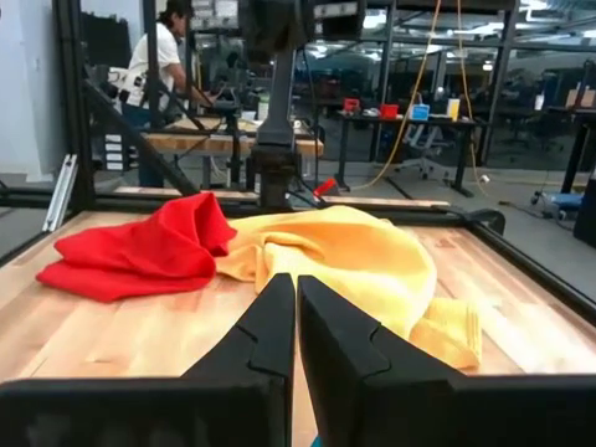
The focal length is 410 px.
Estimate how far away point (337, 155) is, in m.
5.050
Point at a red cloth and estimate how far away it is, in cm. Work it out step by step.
Location: (148, 256)
Edges: (60, 288), (231, 228)
Apparent span = √((231 − 60)² + (288 − 228)²) = 181 px
True span ≈ 23.6 cm
Distance from the camera = focal length × true span / apparent span = 410 × 23.6 / 181 = 53.5 cm
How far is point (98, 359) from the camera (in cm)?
37.4
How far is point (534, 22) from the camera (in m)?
4.389
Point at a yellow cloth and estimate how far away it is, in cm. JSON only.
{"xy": [340, 246], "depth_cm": 57.4}
